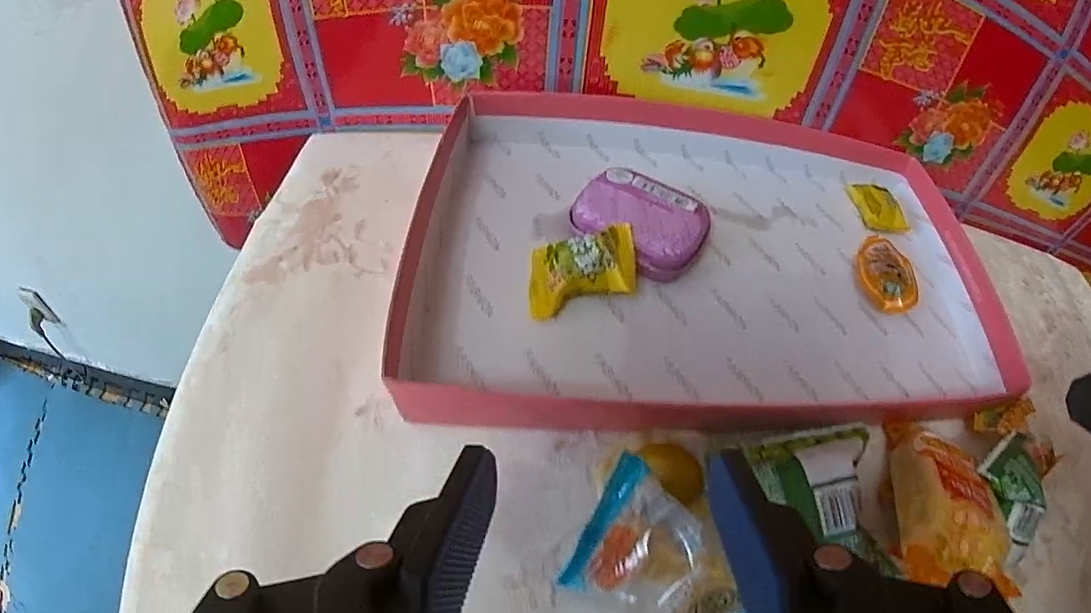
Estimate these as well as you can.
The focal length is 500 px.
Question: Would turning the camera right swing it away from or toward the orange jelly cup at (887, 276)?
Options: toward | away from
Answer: toward

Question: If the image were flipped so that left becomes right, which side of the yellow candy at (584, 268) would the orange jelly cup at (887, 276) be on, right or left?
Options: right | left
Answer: left

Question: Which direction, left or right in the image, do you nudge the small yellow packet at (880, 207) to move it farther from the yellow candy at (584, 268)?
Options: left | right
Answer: right

